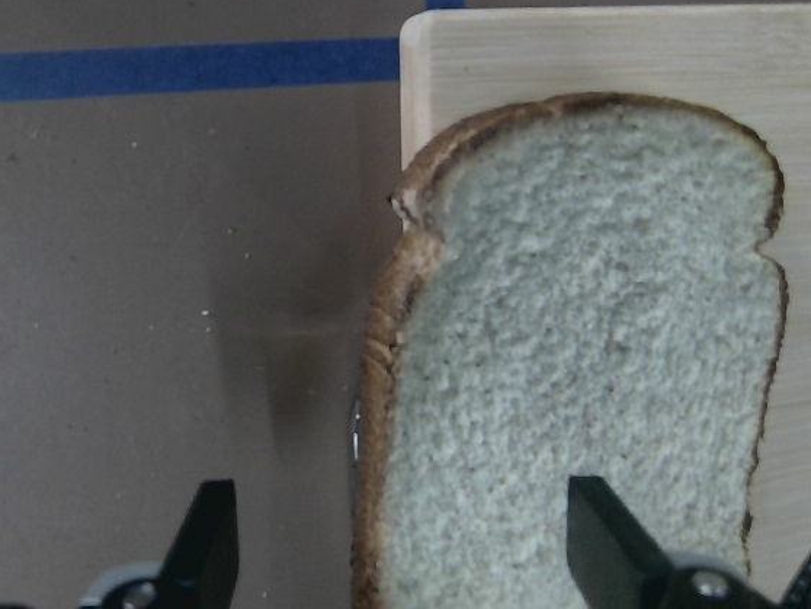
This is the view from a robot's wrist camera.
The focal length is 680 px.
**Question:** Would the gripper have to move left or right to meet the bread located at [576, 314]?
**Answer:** Right

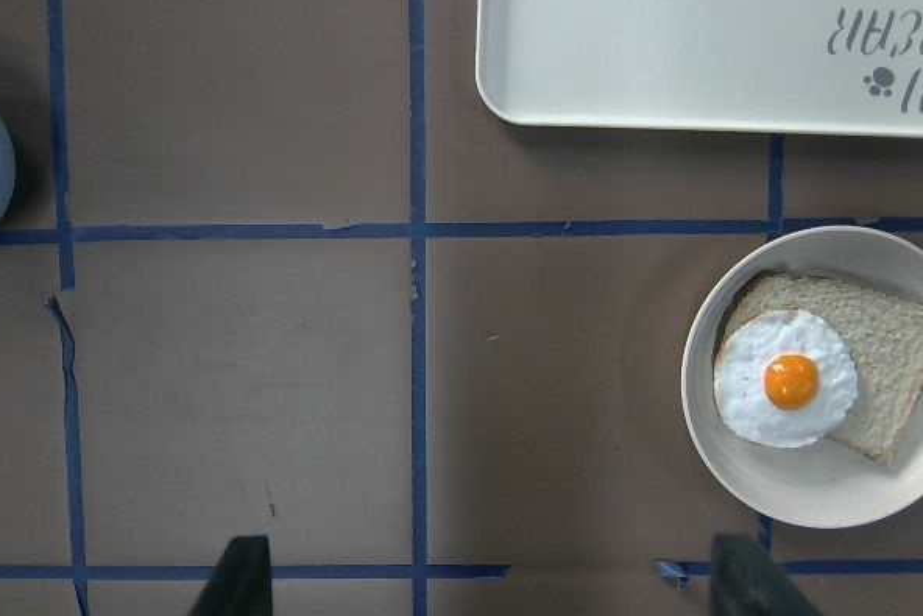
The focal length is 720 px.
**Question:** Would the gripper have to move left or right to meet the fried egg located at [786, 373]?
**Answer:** Right

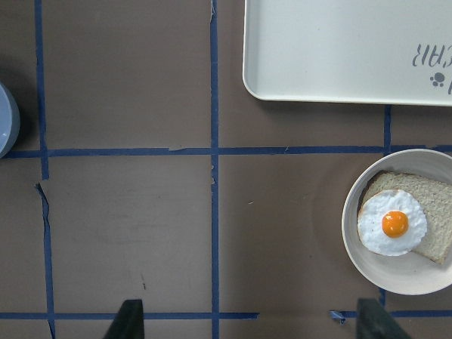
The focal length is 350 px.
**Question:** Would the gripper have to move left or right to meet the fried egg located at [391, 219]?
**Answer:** Right

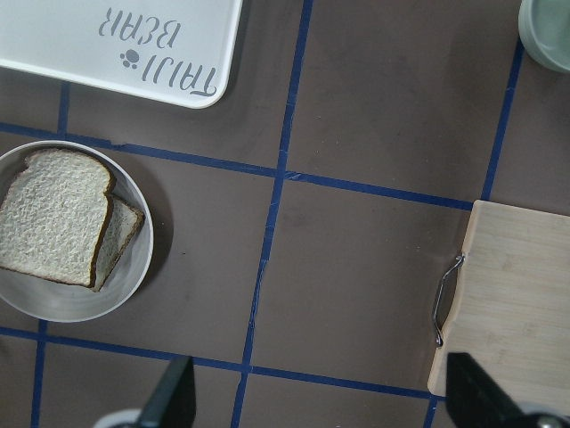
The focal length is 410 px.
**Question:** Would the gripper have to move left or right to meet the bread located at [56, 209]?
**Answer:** Left

